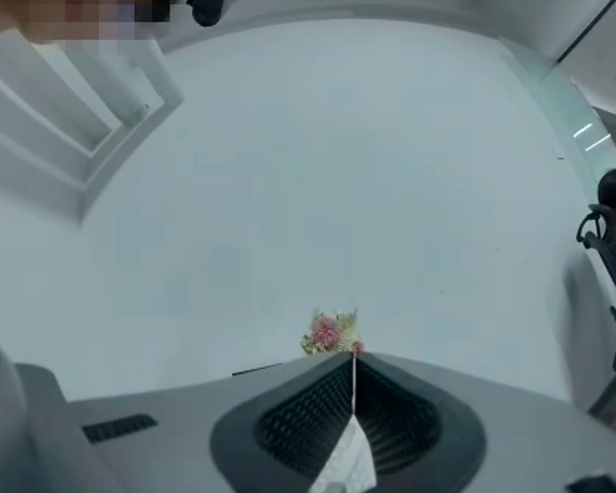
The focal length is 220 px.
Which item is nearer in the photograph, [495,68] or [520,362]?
[520,362]

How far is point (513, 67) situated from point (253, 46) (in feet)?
5.303

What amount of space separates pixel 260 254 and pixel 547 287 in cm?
106.2

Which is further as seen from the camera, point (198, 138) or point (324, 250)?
point (198, 138)

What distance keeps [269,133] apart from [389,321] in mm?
731

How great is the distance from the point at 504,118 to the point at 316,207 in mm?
1044

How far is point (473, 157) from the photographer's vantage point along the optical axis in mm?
688

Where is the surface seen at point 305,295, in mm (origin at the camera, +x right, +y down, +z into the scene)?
(-10, 138, 620)

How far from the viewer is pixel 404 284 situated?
608mm

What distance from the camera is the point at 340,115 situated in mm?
749

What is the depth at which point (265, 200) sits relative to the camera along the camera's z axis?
0.689 metres

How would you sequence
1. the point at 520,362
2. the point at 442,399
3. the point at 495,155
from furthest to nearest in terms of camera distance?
1. the point at 495,155
2. the point at 520,362
3. the point at 442,399

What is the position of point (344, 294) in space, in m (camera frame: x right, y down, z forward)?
(0.101, 0.136, 0.614)

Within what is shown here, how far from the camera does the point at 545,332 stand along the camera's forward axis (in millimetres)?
516

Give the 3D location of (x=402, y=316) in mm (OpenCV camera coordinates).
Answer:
(267, 207, 589)

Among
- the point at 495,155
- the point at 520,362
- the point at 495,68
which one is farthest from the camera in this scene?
the point at 495,68

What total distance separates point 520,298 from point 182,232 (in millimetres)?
1171

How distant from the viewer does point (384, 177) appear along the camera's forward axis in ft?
2.246

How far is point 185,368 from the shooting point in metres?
0.599

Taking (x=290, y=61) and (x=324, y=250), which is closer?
(x=324, y=250)

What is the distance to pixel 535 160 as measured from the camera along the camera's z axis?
2.198 feet

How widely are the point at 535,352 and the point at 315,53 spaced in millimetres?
1567

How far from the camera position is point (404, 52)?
0.843 metres
